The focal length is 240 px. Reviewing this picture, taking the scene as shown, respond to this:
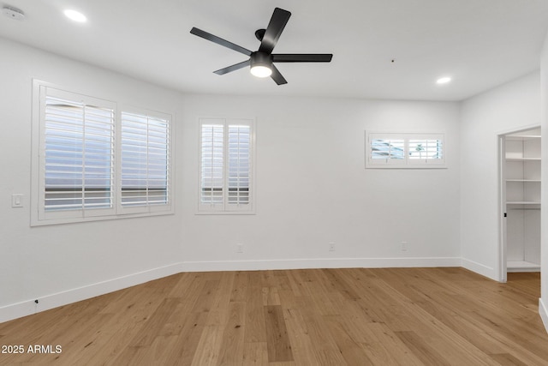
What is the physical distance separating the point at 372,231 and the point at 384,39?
9.47ft

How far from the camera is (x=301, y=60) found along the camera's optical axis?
2.15 m

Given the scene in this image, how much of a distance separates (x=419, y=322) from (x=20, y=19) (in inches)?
185

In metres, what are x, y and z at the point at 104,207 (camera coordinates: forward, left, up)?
(3.11, 2.20, -0.32)

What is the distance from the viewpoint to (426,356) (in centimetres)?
194

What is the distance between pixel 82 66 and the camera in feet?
9.66

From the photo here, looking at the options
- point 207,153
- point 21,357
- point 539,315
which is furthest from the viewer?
point 207,153

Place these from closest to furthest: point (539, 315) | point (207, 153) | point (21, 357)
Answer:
point (21, 357) → point (539, 315) → point (207, 153)

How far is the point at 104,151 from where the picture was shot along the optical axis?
310 cm

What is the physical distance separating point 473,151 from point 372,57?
103 inches

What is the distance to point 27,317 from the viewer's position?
8.18ft

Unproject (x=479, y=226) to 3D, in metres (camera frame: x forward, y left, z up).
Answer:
(3.84, -3.29, -0.70)

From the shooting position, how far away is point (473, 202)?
394cm

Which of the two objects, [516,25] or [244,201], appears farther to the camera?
[244,201]

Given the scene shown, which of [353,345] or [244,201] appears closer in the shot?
[353,345]

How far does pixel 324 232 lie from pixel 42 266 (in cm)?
369

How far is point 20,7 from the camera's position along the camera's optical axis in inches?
79.3

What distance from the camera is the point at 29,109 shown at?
2578mm

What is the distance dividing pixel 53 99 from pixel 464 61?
4773 mm

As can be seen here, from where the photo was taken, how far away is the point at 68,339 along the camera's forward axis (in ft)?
7.06

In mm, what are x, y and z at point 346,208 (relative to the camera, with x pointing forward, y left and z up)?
(4086, -1236, -439)

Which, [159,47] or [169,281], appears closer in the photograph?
[159,47]

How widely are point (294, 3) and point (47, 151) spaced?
9.91ft
